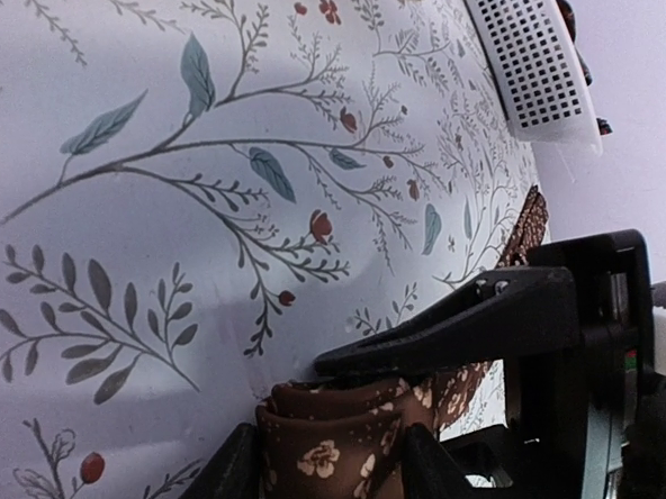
Query: From this vantage point, how far off is the spot at <66, 1>? Roughly is fine.
Result: The spot at <66, 1> sits about 7 cm away.
Query: Find the distance between the spot at <63, 298> and the camera. Roughly is fine.
Result: It's 7 cm away.
Query: What depth would a depth sensor at the camera report for the spot at <630, 263>? Roughly is fine.
Result: About 9 cm from the camera.
Query: Quick one: depth of the spot at <340, 381>? Roughly is fine.
Result: 11 cm from the camera.
Query: How much distance separates the camera from the spot at <150, 48>? Roughly is fine.
Result: Close to 9 cm.
